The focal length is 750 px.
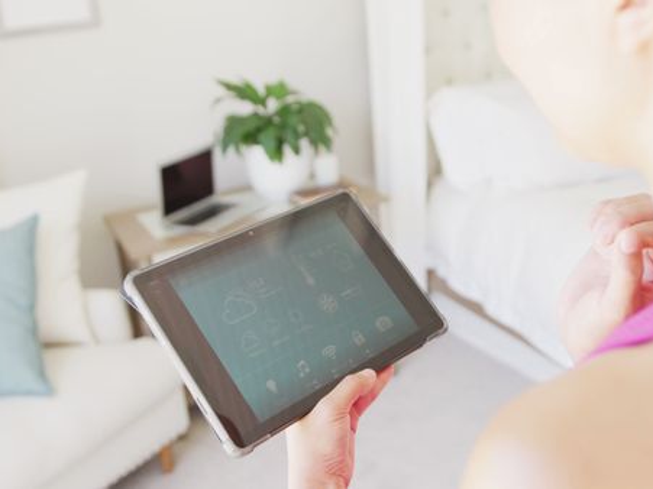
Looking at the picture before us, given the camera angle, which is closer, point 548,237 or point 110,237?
point 548,237

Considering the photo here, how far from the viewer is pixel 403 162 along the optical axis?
8.54ft

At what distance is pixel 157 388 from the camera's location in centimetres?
193

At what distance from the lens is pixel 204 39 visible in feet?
8.27

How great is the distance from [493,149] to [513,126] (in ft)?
0.31

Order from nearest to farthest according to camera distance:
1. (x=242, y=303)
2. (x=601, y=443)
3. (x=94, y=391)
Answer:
1. (x=601, y=443)
2. (x=242, y=303)
3. (x=94, y=391)

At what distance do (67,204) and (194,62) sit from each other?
756 mm

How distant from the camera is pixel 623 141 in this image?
48cm

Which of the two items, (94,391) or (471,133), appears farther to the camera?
(471,133)

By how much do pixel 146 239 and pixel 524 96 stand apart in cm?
127

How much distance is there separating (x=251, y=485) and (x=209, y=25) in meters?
1.48

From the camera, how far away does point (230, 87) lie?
2.28 meters

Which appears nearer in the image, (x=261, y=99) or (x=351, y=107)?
(x=261, y=99)

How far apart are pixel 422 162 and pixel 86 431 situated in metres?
1.39

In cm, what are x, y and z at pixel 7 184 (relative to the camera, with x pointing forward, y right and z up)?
(236, -99, 19)

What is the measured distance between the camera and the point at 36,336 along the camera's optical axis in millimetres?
1855

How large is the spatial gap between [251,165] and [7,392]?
39.8 inches

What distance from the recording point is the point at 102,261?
2.55 m

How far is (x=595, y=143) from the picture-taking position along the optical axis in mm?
492

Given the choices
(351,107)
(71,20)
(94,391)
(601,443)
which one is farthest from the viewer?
(351,107)

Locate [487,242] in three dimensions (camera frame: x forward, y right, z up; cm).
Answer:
(229, 49, 1)

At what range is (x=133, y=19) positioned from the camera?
2.39 metres

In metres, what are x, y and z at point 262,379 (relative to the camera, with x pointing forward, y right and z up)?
(0.77, -0.07, -0.14)
